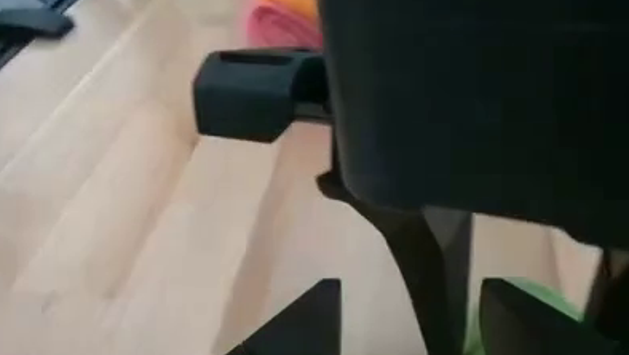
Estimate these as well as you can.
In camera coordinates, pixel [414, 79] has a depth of 6.1cm.
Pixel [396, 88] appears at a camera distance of 6.3cm.
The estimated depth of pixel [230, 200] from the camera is 25.9cm.
